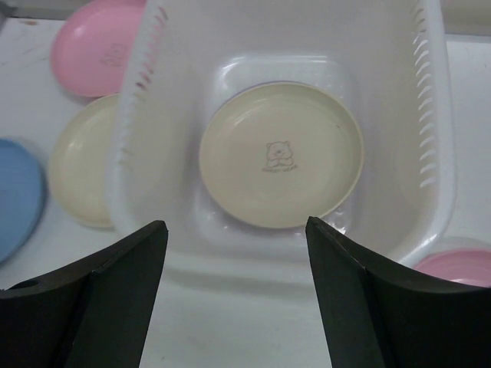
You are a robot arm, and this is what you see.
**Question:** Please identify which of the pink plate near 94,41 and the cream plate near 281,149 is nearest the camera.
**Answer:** cream plate

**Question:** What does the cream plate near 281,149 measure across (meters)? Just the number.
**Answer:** 0.195

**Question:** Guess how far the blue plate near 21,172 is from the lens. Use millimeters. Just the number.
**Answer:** 446

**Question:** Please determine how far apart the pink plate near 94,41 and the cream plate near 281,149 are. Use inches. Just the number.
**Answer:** 14.9

